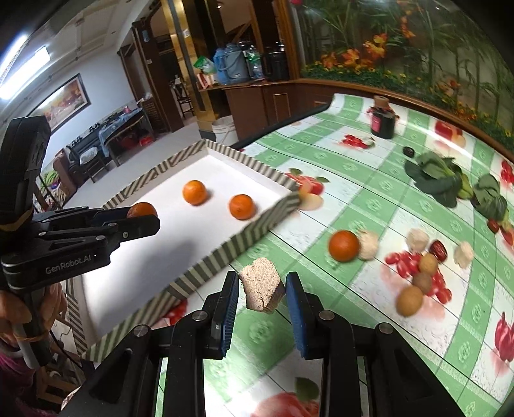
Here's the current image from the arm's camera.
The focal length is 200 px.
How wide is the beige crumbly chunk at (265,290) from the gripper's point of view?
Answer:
roughly 0.022 m
